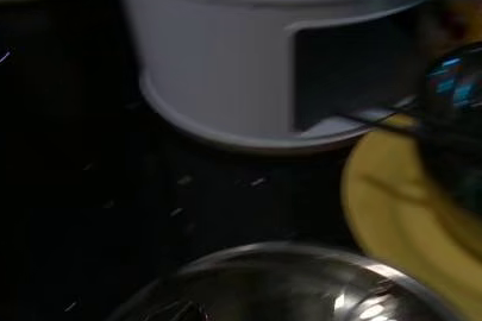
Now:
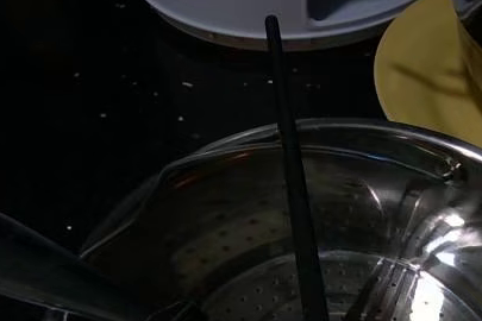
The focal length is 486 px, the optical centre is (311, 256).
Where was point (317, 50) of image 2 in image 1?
[300, 155]
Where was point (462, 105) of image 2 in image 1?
[422, 213]
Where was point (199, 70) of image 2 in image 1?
[196, 167]
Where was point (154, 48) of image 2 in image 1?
[158, 144]
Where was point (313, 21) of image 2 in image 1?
[295, 133]
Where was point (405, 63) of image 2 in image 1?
[372, 174]
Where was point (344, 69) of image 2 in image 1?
[322, 174]
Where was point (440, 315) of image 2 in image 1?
out of view
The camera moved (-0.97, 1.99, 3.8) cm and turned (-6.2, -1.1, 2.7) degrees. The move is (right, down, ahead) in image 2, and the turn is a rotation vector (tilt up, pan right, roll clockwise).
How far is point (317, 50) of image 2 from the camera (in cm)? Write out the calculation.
Same point in image 1: (300, 155)
Lens distortion: small
Corrected for the turn = (300, 155) rotated by (6.2, 1.1, -2.7) degrees = (303, 99)
Disparity in y = 99 − 50 = 49 px
Pixels from centre = 99 − 256 = -157 px
Depth = (focal length × move down − pixels from centre × move ahead) / disparity = (486 × 1.99 − (-157) × 3.8) / 49 = (967.14 − (-596.6)) / 49 = 1563.74 / 49 = 31.9 cm
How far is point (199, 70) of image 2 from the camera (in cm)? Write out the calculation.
Same point in image 1: (196, 167)
Lens distortion: small
Corrected for the turn = (196, 167) rotated by (6.2, 1.1, -2.7) degrees = (198, 117)
Disparity in y = 117 − 70 = 47 px
Pixels from centre = 117 − 256 = -139 px
Depth = (focal length × move down − pixels from centre × move ahead) / disparity = (486 × 1.99 − (-139) × 3.8) / 47 = (967.14 − (-528.2)) / 47 = 1495.34 / 47 = 31.8 cm
